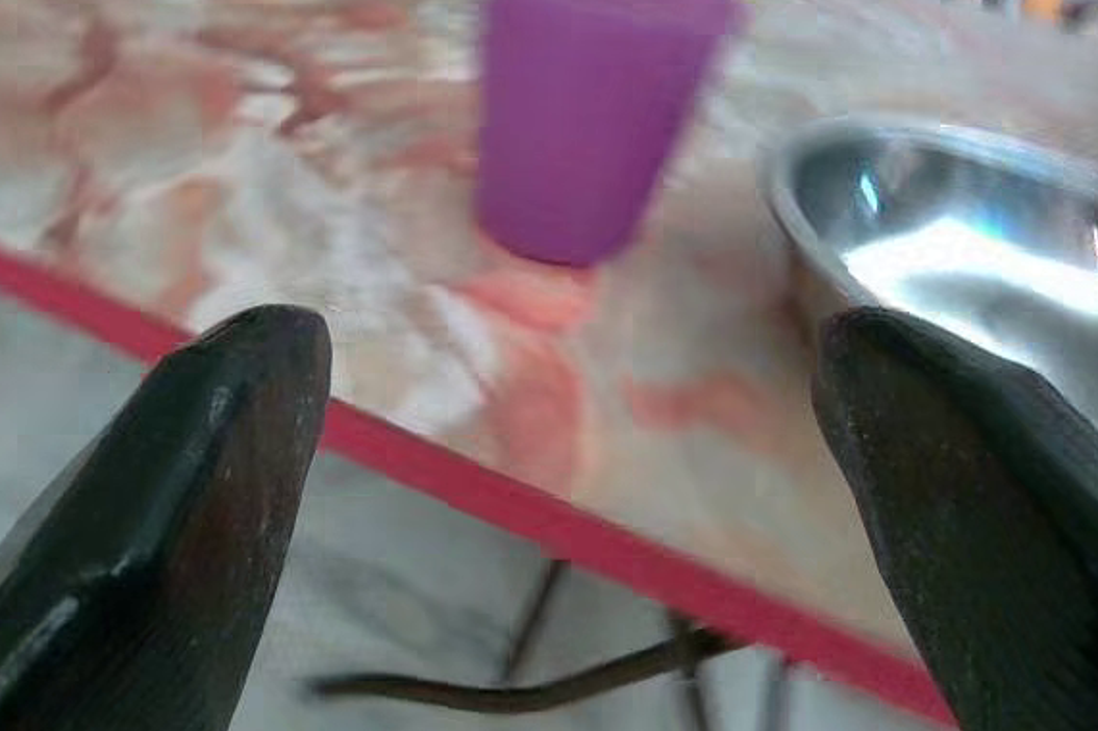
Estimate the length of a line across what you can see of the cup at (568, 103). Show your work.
Real span ~ 5.9 cm
Endpoints: (481, 100), (691, 109)
Span in pixels = sqrt((691 - 481)**2 + (109 - 100)**2) = 210 px
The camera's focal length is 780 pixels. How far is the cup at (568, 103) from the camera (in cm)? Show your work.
Distance from the camera = focal length * real span / span in pixels = 780 * 5.9 / 210 = 21.9 cm
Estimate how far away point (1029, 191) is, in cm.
26.1
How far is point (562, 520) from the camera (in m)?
0.17
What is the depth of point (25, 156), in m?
0.24
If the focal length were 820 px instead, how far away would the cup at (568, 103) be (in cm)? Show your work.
Distance from the camera = focal length * real span / span in pixels = 820 * 5.9 / 210 = 23.0 cm
